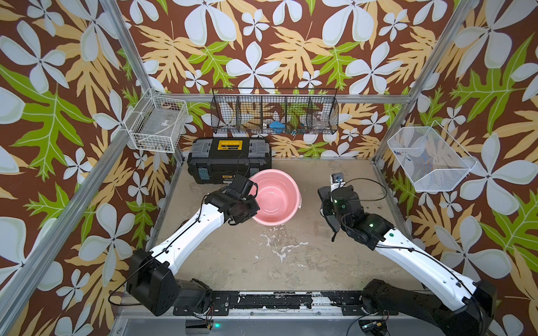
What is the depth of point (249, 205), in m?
0.71
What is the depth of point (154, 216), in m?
1.02
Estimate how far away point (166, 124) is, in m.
0.87
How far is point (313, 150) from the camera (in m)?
1.24
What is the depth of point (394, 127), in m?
1.07
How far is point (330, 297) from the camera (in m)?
0.78
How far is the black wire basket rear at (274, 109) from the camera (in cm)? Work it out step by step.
Endpoints: (274, 88), (274, 130)
Actual span ≈ 19.2 cm
Span in the image = 130 − 88 = 42 px
Focal length ≈ 210 px
Depth = focal length × actual span / span in the image = 210 × 19.2 / 42 = 96.0 cm
